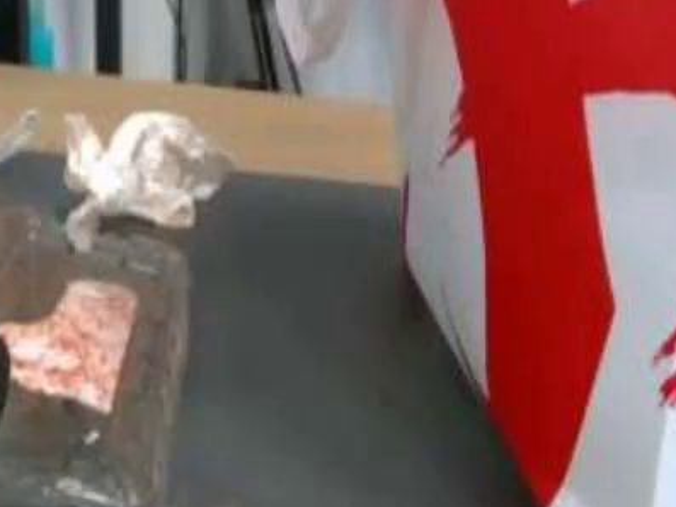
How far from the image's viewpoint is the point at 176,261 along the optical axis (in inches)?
18.51

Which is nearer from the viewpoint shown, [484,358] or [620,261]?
[620,261]

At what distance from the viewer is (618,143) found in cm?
24.7

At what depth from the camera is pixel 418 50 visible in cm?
32.7

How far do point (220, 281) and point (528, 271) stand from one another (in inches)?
9.06

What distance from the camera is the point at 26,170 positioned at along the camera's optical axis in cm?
58.7

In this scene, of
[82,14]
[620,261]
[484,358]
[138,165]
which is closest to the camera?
[620,261]

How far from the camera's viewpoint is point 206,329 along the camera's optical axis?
424 mm

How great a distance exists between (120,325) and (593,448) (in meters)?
0.228

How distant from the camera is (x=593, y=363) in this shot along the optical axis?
0.263 m

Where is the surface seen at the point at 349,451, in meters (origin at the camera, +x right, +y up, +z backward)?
(0.005, -0.063, -0.348)

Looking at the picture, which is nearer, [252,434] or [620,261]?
[620,261]

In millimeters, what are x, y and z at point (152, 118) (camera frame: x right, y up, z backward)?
(-118, 64, -530)

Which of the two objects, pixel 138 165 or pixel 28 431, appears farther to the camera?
pixel 138 165

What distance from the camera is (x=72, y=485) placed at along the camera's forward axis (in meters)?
0.305

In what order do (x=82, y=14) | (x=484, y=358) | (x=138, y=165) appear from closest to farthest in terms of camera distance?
(x=484, y=358) → (x=138, y=165) → (x=82, y=14)

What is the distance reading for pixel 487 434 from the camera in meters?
0.370

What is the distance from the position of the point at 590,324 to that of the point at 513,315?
0.035 meters

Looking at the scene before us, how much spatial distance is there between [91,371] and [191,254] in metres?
0.158

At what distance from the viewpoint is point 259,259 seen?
0.501 metres

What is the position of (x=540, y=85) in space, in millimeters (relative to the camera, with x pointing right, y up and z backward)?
(62, 38, -265)

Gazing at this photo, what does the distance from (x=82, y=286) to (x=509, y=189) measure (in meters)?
0.234

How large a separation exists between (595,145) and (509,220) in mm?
41
